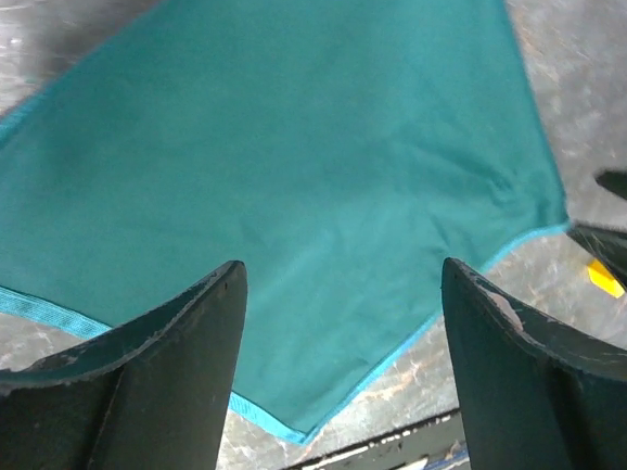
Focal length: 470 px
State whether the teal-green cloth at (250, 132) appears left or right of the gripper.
left
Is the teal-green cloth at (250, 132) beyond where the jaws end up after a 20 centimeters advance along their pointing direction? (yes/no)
no
